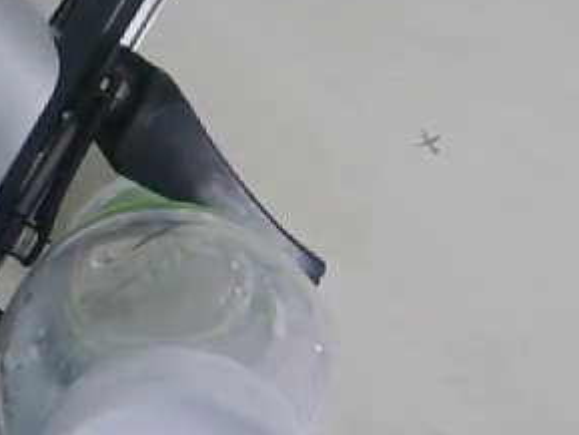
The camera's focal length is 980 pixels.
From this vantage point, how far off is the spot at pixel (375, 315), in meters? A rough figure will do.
0.36 meters

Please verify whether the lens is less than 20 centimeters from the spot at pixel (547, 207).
Nope

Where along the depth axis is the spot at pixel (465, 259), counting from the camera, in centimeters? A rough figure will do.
36 centimeters

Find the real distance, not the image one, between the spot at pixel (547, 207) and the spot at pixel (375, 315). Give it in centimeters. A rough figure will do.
7 centimeters

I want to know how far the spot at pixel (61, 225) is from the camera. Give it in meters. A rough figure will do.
0.24 meters

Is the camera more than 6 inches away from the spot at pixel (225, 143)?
Yep

